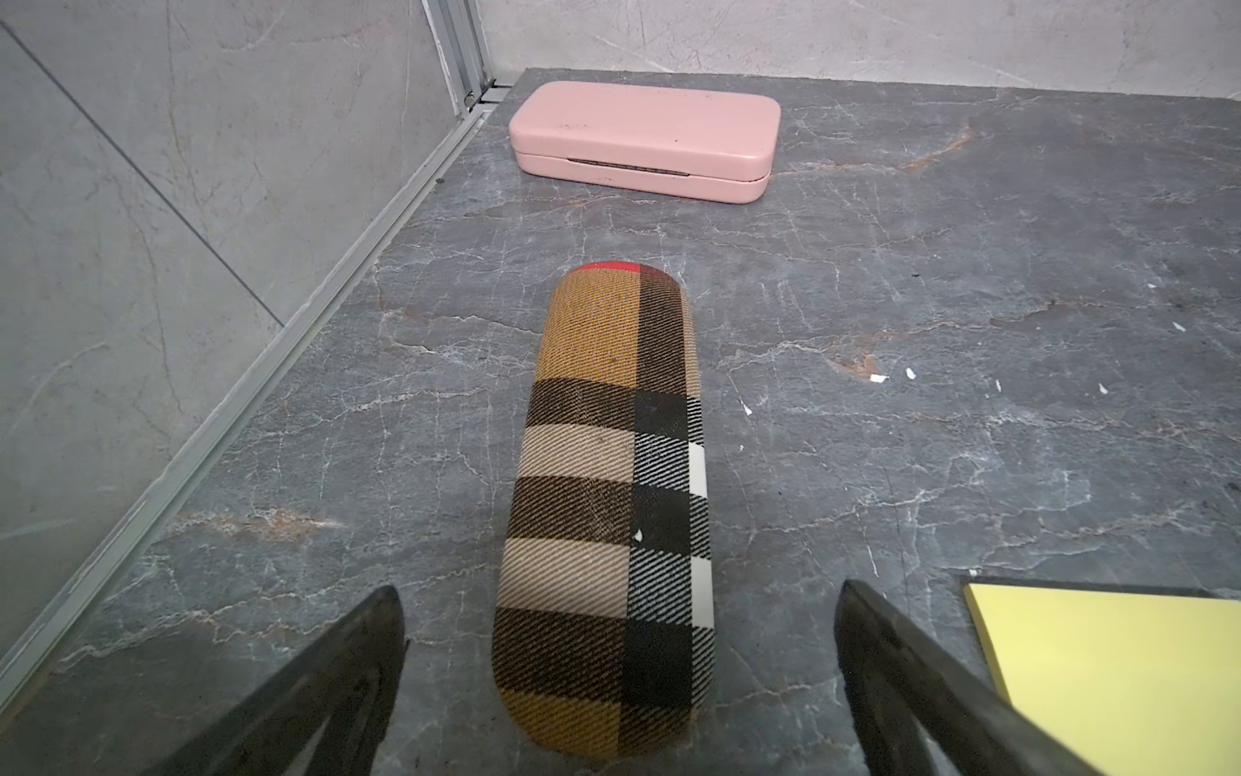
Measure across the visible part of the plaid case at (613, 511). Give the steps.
Real size ≈ 5.7 cm
Opposite edges: (511, 506), (707, 516)
Size in the image = √((707 − 511)² + (516 − 506)²) = 196 px
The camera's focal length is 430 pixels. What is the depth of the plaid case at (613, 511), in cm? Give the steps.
Distance from the camera = focal length × real size ÷ size in the image = 430 × 5.7 ÷ 196 = 12.5 cm
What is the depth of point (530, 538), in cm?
11.8
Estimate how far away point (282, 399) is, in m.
0.196
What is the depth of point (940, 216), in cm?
24.0
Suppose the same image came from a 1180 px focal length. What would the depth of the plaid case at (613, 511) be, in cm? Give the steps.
Distance from the camera = focal length × real size ÷ size in the image = 1180 × 5.7 ÷ 196 = 34.3 cm
